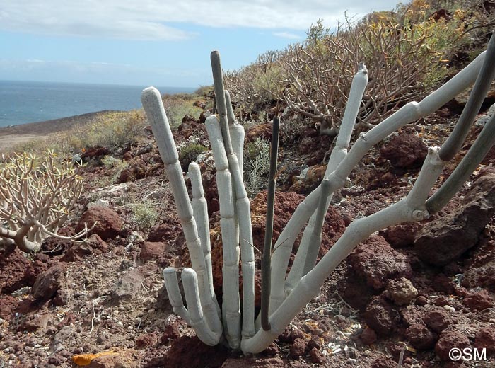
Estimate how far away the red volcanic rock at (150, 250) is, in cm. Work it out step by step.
Endpoints: (140, 252), (164, 252)
Physical span ≈ 20.5 cm
Span in pixels = 164 − 140 = 24 px
Focal length ≈ 430 px
Depth = focal length × physical span / span in pixels = 430 × 20.5 / 24 = 367.3 cm
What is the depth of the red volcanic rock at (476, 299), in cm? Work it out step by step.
Endpoints: (462, 301), (493, 301)
Physical span ≈ 15.9 cm
Span in pixels = 493 − 462 = 31 px
Depth = focal length × physical span / span in pixels = 430 × 15.9 / 31 = 220.5 cm
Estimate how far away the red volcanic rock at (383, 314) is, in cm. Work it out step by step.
Endpoints: (367, 305), (394, 330)
Physical span ≈ 19.9 cm
Span in pixels = √((394 − 367)² + (330 − 305)²) = 37 px
Depth = focal length × physical span / span in pixels = 430 × 19.9 / 37 = 231.3 cm
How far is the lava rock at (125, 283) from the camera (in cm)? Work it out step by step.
Endpoints: (139, 271), (114, 301)
Physical span ≈ 29.2 cm
Span in pixels = √((139 − 114)² + (301 − 271)²) = 39 px
Depth = focal length × physical span / span in pixels = 430 × 29.2 / 39 = 321.9 cm
